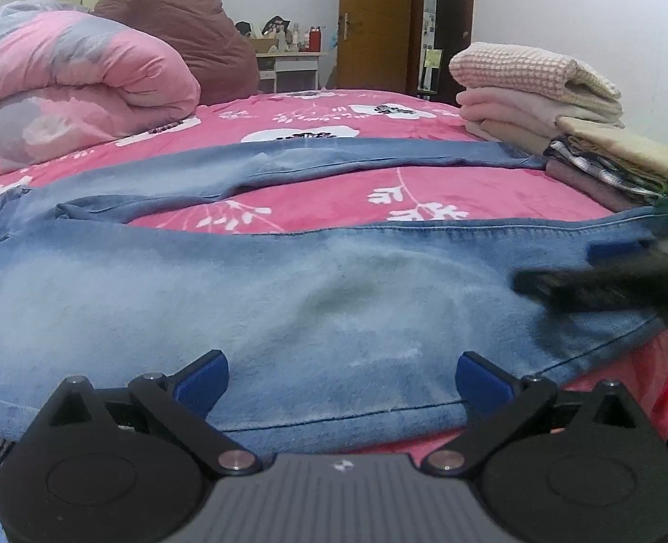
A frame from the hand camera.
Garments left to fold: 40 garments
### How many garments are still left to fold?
There are 40 garments left to fold.

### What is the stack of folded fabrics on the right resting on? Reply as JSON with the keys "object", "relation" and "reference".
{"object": "stack of folded fabrics", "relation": "on", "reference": "bed"}

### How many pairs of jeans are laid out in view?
There is one pair of jeans.

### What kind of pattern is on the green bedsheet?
The sheet is pink, with flowers and leaves.

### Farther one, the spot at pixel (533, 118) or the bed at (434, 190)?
The spot at pixel (533, 118)

